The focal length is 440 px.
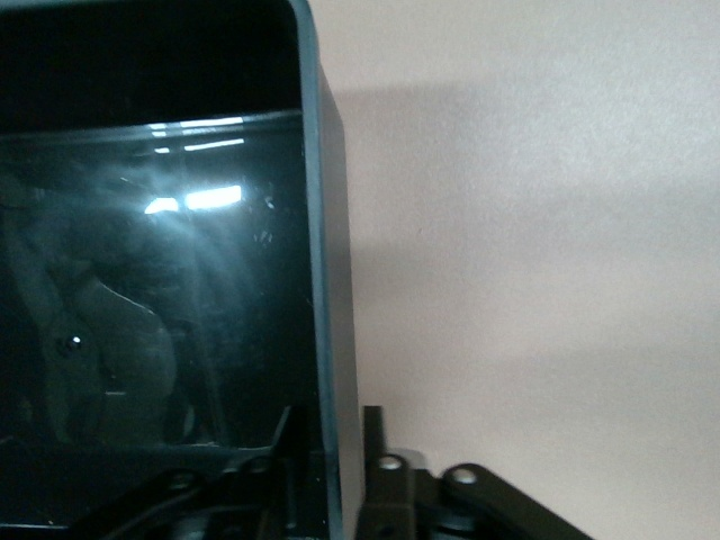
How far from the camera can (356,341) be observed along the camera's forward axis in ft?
0.69

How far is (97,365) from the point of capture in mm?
227

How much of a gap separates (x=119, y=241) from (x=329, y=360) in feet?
0.52

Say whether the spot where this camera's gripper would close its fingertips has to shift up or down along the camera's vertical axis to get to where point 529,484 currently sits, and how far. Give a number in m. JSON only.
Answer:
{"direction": "down", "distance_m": 0.046}

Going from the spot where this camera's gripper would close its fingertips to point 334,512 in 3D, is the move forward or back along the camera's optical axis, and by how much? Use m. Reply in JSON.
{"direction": "back", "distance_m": 0.047}

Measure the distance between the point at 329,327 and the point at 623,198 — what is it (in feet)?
0.51

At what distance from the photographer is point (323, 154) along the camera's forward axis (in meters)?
0.11

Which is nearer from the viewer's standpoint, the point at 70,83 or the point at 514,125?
the point at 70,83

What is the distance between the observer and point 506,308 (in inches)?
8.04

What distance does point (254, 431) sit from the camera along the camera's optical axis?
0.22 metres

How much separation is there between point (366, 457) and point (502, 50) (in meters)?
0.17

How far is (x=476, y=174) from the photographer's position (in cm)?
19.7

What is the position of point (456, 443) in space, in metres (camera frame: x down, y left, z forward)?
(0.086, -0.047, 0.217)

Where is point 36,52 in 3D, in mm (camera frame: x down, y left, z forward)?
(-68, 101, 133)

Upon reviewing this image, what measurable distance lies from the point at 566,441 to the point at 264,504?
169 millimetres

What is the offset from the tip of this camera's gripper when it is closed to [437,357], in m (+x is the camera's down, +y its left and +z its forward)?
(-0.018, -0.047, 0.048)

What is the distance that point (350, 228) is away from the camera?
0.20 meters

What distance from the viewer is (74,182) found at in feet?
0.70

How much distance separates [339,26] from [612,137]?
0.13m

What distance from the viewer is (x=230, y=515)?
0.295 ft

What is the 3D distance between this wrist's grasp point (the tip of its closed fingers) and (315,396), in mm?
53

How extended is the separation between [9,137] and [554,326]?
28.0cm

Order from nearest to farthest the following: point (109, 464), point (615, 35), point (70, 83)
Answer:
point (70, 83) < point (615, 35) < point (109, 464)

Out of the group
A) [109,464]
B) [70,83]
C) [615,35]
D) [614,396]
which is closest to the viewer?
[70,83]

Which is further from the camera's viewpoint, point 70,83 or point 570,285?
point 570,285

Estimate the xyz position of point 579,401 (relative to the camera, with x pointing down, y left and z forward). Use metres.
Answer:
(0.062, -0.104, 0.206)

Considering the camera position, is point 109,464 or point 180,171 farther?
point 109,464
